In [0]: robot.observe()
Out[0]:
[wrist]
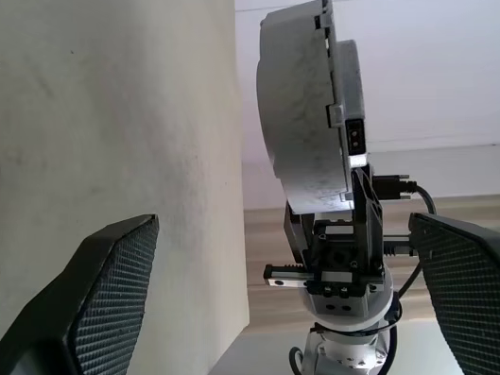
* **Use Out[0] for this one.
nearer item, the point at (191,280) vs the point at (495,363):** the point at (495,363)
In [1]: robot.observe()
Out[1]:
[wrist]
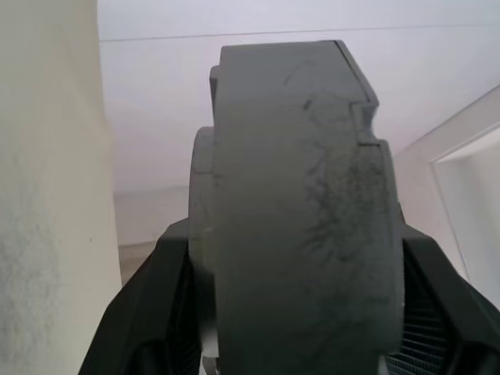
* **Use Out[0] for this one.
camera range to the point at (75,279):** 0.07 m
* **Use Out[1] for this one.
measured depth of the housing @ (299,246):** 0.06 m
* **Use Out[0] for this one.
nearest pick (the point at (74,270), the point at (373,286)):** the point at (74,270)
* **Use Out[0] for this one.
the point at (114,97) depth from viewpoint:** 0.19 m
